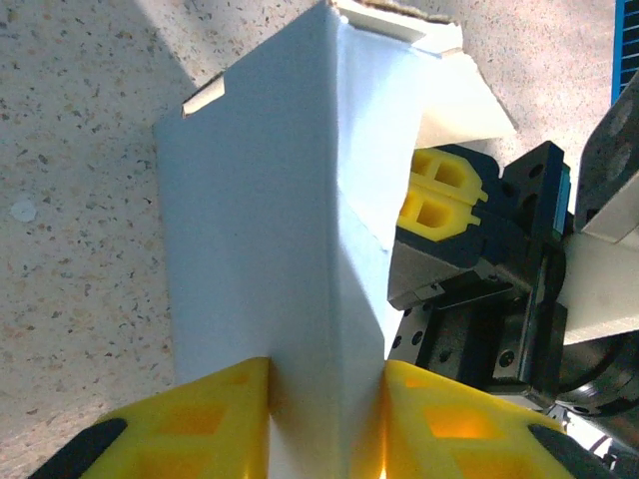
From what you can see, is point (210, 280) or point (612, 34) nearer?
point (210, 280)

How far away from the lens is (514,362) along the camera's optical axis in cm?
12.1

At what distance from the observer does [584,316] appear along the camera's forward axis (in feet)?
0.403

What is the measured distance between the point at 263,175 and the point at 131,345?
123 millimetres

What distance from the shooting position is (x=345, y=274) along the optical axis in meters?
0.071

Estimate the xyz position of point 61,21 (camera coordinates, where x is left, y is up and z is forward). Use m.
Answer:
(0.095, 0.080, 0.141)

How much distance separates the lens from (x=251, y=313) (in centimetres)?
9.7

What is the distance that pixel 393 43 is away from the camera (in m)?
0.071

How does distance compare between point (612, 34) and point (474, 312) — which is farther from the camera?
point (612, 34)

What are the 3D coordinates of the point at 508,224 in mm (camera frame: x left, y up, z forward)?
(-64, 5, 131)

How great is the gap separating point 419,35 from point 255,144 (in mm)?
40

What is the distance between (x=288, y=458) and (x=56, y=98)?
147 mm

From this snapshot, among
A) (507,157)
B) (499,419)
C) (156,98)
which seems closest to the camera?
(499,419)

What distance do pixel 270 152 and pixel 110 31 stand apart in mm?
118

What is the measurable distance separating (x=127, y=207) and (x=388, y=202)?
126 millimetres

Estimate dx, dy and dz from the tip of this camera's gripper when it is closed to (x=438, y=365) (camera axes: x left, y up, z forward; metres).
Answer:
(-0.043, -0.012, 0.050)

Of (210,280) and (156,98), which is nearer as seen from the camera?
(210,280)

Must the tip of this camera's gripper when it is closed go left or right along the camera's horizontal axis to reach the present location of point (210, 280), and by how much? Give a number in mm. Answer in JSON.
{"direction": "left", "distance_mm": 35}

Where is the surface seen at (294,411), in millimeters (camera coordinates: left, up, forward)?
(5, -37, 83)

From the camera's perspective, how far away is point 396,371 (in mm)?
81

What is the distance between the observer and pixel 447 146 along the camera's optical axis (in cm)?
14.5

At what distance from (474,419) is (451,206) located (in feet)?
0.258

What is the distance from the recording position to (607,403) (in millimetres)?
156

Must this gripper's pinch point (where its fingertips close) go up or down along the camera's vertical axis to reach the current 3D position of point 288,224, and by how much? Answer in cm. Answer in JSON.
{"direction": "up", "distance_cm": 3.7}

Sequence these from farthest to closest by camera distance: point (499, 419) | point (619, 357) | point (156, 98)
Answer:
point (156, 98), point (619, 357), point (499, 419)

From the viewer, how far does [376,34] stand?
0.069 m

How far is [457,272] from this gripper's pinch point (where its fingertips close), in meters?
0.058
